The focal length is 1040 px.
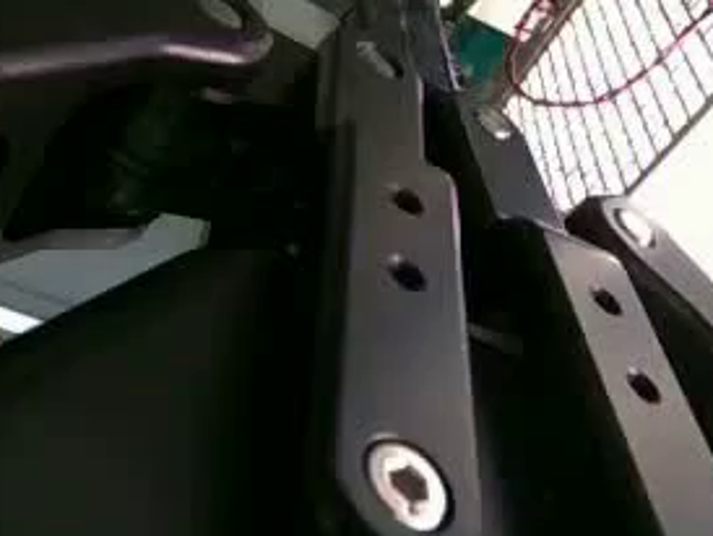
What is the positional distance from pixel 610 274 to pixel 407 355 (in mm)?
37

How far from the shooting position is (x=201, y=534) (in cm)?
7.0

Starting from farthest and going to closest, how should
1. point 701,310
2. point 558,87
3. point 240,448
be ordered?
point 558,87, point 701,310, point 240,448

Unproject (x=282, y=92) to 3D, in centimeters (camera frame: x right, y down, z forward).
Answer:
(-0.8, -2.0, 11.6)

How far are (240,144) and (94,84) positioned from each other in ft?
0.067

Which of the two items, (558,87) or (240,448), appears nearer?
(240,448)

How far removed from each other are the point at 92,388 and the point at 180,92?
0.043 meters

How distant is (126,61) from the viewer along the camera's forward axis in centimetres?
10.0

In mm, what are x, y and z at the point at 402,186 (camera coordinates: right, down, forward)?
(4, -8, 101)

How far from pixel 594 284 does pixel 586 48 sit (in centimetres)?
20.9

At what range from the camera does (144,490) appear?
70 millimetres

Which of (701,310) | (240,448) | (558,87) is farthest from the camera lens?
(558,87)

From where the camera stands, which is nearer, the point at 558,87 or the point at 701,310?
the point at 701,310

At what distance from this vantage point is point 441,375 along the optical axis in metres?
0.081

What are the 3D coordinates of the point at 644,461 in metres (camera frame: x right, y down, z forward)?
(0.023, 0.015, 0.085)

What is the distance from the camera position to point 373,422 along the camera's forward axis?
7.3 cm

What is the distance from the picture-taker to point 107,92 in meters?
0.102

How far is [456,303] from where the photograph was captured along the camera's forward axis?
0.294 feet

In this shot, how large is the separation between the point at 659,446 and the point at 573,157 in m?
0.188

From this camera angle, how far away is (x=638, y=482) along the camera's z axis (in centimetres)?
8.3

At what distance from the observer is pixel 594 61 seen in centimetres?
29.1

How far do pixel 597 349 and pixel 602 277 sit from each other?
0.59 inches
